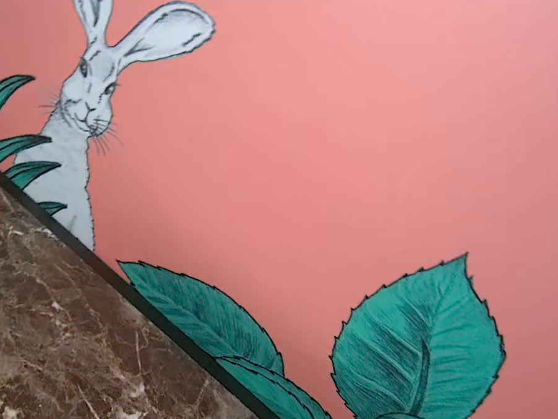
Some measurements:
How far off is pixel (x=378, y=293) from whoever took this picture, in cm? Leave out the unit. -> 43
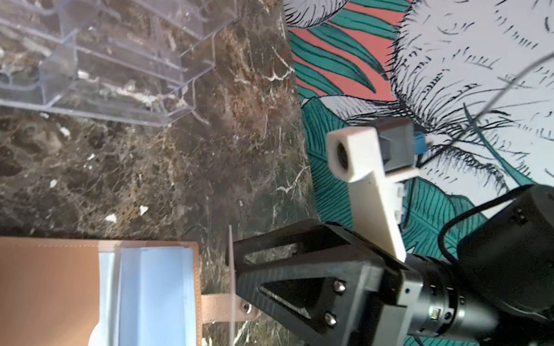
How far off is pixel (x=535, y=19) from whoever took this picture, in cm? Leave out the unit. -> 59
